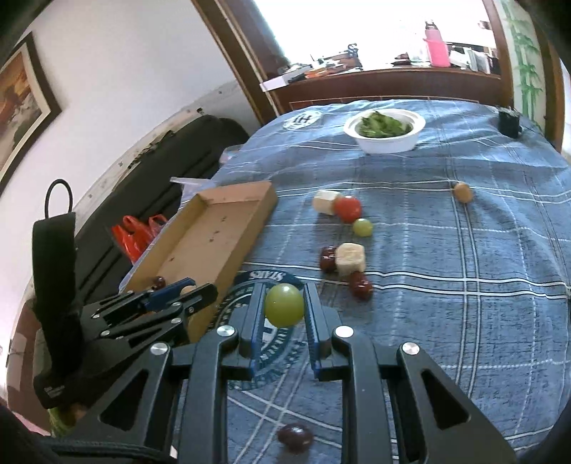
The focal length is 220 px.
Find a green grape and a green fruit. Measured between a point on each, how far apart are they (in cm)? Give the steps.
Green grape: pixel (361, 226), depth ≈ 23.9 cm
Green fruit: pixel (284, 300), depth ≈ 10.7 cm
Offset in the image plane ≈ 9.8 cm
Depth offset = 23.9 − 10.7 = 13.2 cm
Total distance = √(offset in the image plane² + depth offset²) = √(9.8² + 13.2²) = 16.4 cm
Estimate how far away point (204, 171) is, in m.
1.178
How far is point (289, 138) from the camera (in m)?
0.542
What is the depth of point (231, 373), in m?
0.065
